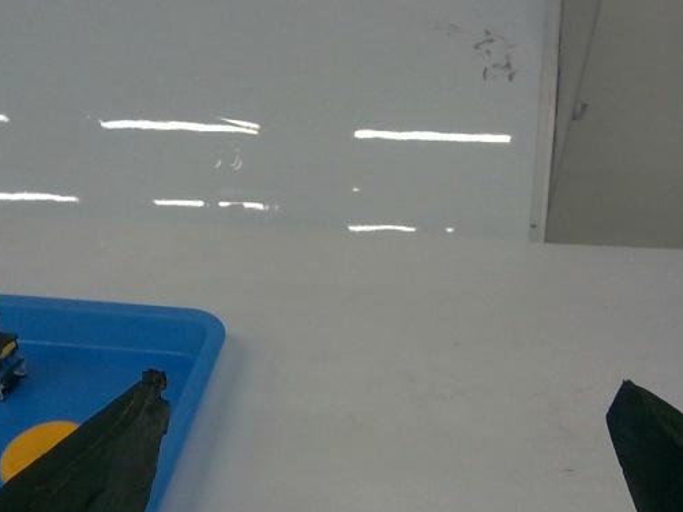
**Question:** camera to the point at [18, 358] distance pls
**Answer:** roughly 0.376 metres

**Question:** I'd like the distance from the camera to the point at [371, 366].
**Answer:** roughly 0.427 metres

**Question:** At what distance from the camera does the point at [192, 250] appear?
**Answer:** roughly 0.578 metres

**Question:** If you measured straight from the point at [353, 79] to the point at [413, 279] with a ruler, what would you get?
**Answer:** roughly 0.245 metres

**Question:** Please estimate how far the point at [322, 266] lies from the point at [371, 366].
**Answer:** roughly 0.159 metres

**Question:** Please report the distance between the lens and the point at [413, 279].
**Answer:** roughly 0.547 metres

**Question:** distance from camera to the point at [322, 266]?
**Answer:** roughly 0.560 metres

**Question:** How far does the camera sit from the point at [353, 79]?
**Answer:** roughly 0.628 metres

